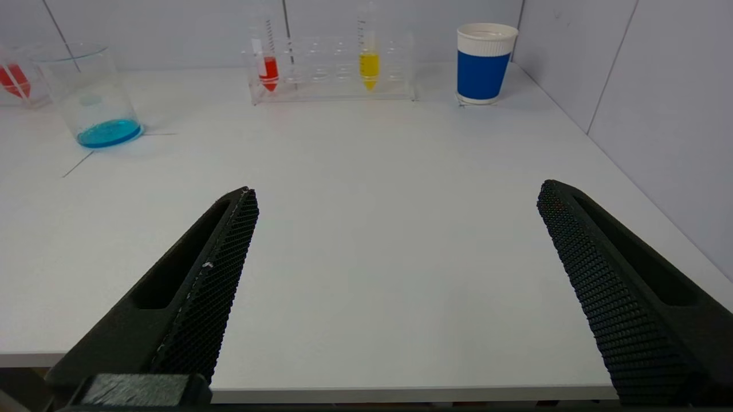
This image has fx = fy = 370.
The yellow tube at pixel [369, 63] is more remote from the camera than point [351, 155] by 3.4 inches.
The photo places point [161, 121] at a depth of 20.0 inches.
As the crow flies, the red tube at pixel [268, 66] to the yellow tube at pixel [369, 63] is 5.6 inches.
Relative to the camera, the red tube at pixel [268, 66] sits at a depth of 20.6 inches.
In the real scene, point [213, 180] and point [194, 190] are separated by 0.9 inches, point to point.
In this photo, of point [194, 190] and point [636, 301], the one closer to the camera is point [636, 301].
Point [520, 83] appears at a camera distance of 22.9 inches.
